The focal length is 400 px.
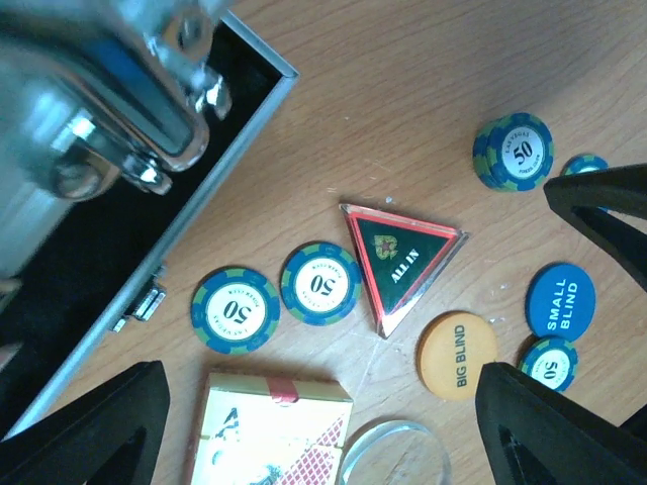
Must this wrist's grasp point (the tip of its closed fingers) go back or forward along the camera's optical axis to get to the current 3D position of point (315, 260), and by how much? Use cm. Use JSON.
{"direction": "forward", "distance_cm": 9.3}

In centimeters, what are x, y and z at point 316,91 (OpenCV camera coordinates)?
(-0.1, -7.1, 18.4)

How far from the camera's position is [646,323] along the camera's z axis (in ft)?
0.829

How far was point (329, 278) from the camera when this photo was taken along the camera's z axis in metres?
0.190

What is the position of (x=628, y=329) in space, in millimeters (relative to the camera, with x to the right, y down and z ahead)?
(197, 55, 249)

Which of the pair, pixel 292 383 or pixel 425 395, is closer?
pixel 292 383

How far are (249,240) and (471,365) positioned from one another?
5.42 inches

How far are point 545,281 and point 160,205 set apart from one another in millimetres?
209

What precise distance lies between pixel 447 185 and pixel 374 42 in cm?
7.9

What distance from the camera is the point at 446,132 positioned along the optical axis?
20.3 cm

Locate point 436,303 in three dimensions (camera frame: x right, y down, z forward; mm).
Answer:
(62, 31, 210)

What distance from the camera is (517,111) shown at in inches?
8.40

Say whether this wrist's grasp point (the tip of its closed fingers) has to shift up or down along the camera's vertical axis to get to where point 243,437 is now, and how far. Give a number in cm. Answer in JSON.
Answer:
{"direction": "down", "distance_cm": 4.7}

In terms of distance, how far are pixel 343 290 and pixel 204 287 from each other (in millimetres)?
65

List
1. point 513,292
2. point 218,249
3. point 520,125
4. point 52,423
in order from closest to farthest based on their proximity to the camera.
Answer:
point 52,423 → point 218,249 → point 520,125 → point 513,292

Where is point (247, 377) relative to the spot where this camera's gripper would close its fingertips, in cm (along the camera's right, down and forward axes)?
(-3.4, 2.6, 8.5)

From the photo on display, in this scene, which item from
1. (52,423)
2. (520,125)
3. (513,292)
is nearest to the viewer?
(52,423)

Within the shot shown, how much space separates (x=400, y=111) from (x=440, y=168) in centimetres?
3.5

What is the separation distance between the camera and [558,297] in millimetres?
227

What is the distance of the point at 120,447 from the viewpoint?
7.7 cm

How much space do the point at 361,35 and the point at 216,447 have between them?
196 millimetres

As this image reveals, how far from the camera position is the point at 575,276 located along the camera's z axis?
0.751 ft

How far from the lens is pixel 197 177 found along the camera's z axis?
114 mm

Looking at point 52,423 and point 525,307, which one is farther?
point 525,307

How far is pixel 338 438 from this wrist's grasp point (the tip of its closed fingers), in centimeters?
10.0

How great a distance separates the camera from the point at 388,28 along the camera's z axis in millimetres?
190

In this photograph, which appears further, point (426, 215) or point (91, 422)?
point (426, 215)
